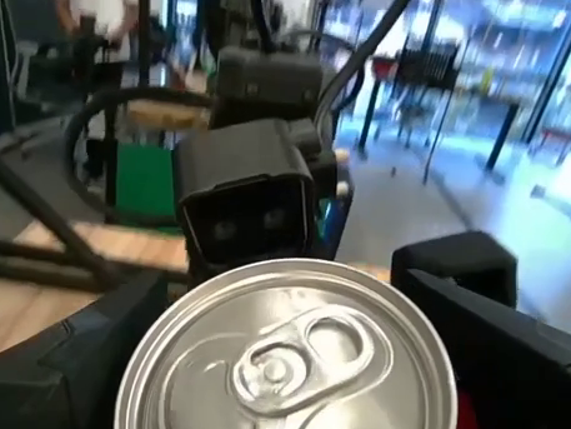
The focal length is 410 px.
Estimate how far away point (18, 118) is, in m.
3.166
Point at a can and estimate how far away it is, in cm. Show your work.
Pixel: (291, 360)
Opposite edges: (134, 354), (446, 354)
Size in the image = 446 - 134 = 312 px
Actual size ~ 5.5 cm
Depth = focal length * actual size / size in the image = 410 * 5.5 / 312 = 7.2 cm
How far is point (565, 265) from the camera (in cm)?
258.3
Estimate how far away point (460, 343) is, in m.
0.082
